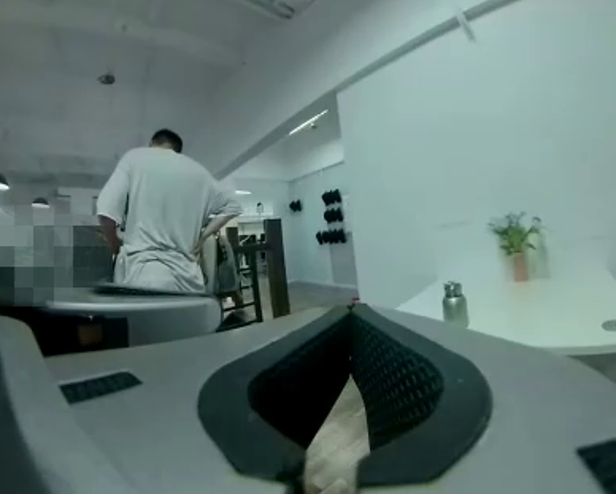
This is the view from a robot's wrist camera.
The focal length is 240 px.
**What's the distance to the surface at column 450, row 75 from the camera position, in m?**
about 0.900 meters

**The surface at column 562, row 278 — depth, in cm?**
about 67.5 centimeters

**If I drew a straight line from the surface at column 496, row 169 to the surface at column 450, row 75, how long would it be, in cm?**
about 57.7 centimeters

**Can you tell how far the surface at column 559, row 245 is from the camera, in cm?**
about 68.8 centimeters

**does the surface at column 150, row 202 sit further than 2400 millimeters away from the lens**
no

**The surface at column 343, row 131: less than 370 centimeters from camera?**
yes

